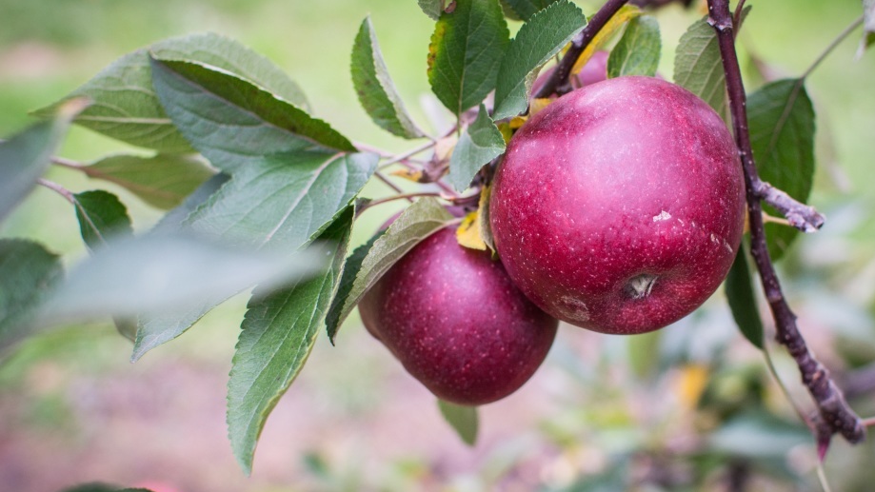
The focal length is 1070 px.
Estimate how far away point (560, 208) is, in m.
0.305
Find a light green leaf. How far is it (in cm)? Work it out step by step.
Position in the image: (280, 342)
Edges: (233, 451), (350, 206)
Size in pixels = sqrt((350 - 233)^2 + (451 - 206)^2) = 272 px
Physical size ≈ 7.8 cm
Depth = focal length * physical size / size in pixels = 1070 * 7.8 / 272 = 30.7 cm
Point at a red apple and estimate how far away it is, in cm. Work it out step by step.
Position in the image: (619, 206)
Edges: (533, 301), (706, 107)
Size in pixels = sqrt((706 - 533)^2 + (301 - 107)^2) = 260 px
Physical size ≈ 7.5 cm
Depth = focal length * physical size / size in pixels = 1070 * 7.5 / 260 = 30.9 cm
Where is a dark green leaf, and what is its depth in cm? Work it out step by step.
Position in the image: (140, 101)
Edges: (35, 113), (271, 62)
Size in pixels = sqrt((271 - 35)^2 + (113 - 62)^2) = 241 px
Physical size ≈ 8.5 cm
Depth = focal length * physical size / size in pixels = 1070 * 8.5 / 241 = 37.7 cm
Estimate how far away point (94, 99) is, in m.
0.368
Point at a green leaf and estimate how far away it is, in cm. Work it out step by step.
Position in the image: (165, 277)
Edges: (51, 292), (313, 257)
Size in pixels = sqrt((313 - 51)^2 + (292 - 257)^2) = 264 px
Physical size ≈ 6.0 cm
Depth = focal length * physical size / size in pixels = 1070 * 6.0 / 264 = 24.3 cm
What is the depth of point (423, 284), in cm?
35.0
